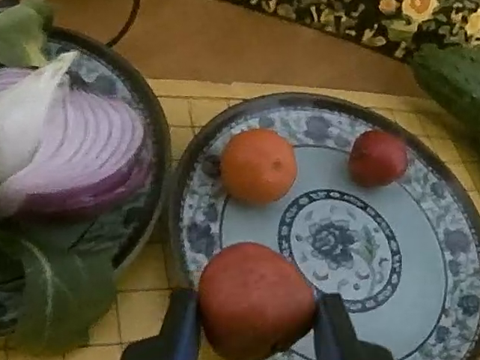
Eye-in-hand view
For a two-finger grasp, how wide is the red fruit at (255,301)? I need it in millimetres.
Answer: 29mm.
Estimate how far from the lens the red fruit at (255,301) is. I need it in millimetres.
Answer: 106mm.
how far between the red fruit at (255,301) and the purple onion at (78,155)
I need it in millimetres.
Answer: 86mm.
